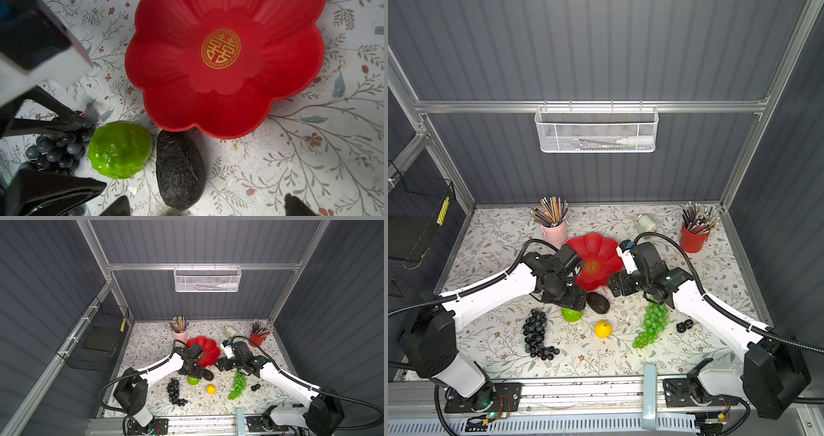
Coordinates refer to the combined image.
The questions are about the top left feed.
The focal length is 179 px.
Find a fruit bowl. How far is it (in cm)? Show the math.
Pixel: (280, 4)
Endpoints: (131, 38), (324, 47)
Span in pixels = sqrt((324 - 131)^2 + (47 - 38)^2) = 193 px
Real span: about 24.2 cm
Depth = focal length * real span / span in pixels = 179 * 24.2 / 193 = 22.4 cm
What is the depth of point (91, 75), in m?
0.338
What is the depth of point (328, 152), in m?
0.200
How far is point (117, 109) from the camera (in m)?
0.303
